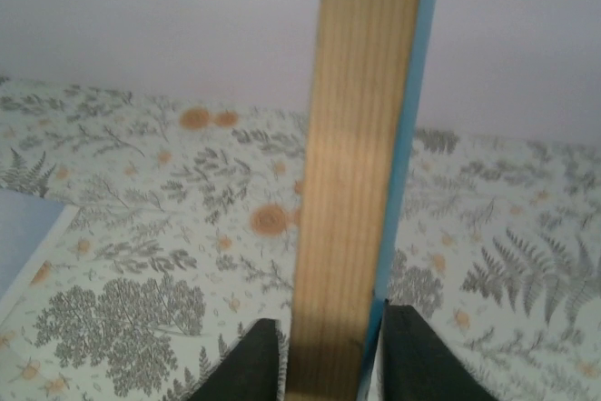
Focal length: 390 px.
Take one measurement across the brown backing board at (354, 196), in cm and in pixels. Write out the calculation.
Actual size ≈ 1.5 cm
Opposite edges: (303, 190), (385, 200)
Size in pixels = √((385 − 303)² + (200 − 190)²) = 83 px
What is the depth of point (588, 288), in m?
0.37
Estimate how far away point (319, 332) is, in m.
0.08
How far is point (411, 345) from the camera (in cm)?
7.0
